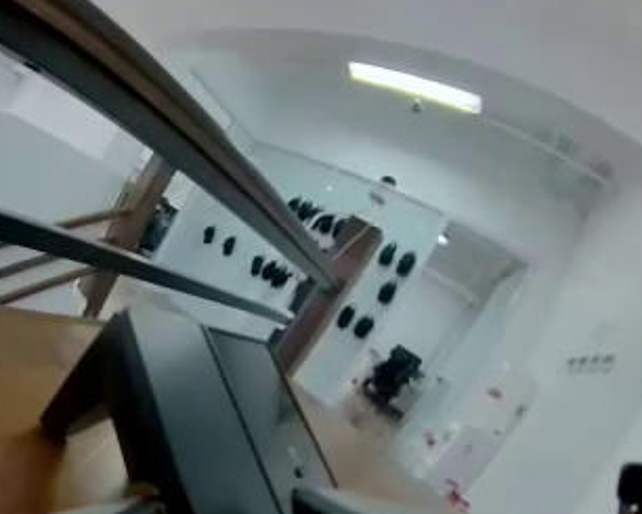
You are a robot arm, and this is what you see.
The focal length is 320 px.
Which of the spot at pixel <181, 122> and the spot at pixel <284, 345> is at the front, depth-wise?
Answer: spot at pixel <181, 122>
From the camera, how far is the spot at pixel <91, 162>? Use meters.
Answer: 1.66
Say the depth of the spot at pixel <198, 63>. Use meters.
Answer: 3.11
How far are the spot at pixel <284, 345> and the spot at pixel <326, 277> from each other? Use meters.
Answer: 0.36
